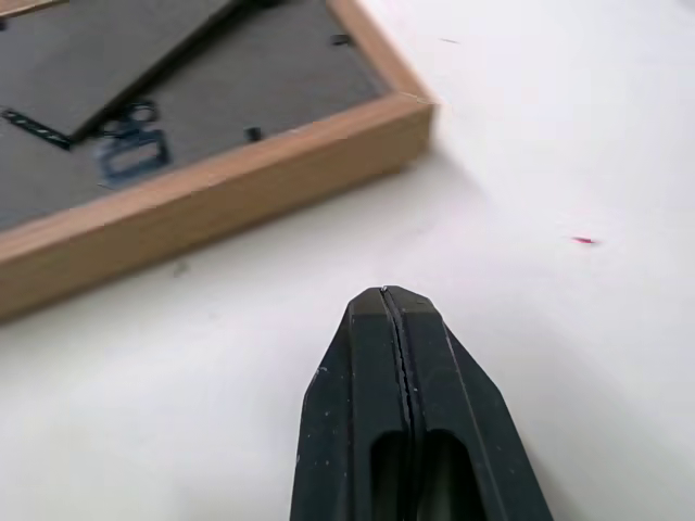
<question>Pixel (110, 216) is how far from the camera, in inches? Number only.</question>
<answer>4.7</answer>
<question>From where this photo was taken, how far away is pixel (421, 348), in inches? Number only.</question>
<answer>2.7</answer>
<question>Which is more close to camera, pixel (363, 62) or pixel (594, 263)?</question>
<answer>pixel (594, 263)</answer>
<question>How far from the camera would you say pixel (406, 84) is, in inches? Number only.</question>
<answer>5.3</answer>
<question>Pixel (363, 62) to pixel (110, 216), how far, in inches? Number only.</question>
<answer>3.8</answer>
<question>Estimate the camera's range to pixel (353, 101). Give it in inches. Number only.</question>
<answer>5.5</answer>
